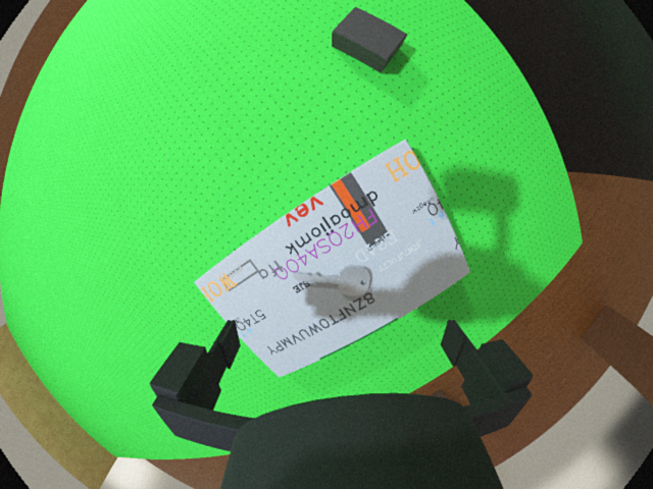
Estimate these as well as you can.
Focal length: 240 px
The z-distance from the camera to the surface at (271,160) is 181 mm.
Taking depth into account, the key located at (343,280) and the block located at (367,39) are 183 mm apart.
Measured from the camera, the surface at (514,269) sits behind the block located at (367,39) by 75 mm.
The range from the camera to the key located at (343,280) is 163 mm.
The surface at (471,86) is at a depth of 160 mm.
